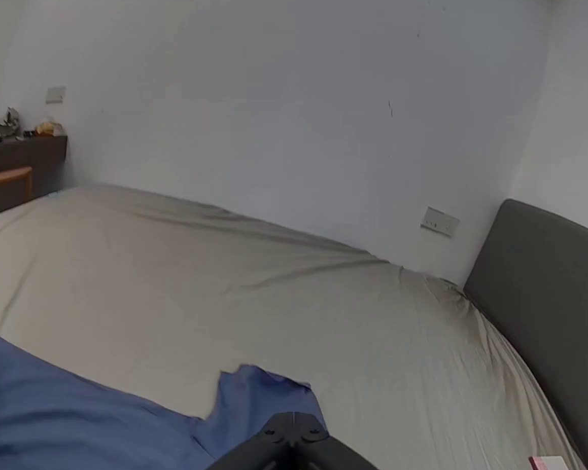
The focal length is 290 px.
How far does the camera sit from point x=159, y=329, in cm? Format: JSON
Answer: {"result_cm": 48.2}
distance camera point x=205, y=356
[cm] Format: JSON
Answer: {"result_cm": 45.2}
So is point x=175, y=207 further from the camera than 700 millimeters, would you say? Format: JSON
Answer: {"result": true}
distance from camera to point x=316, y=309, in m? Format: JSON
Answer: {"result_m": 0.706}
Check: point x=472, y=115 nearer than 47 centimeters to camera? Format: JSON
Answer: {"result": false}
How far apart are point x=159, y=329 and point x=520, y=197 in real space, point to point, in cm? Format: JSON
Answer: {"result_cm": 145.3}
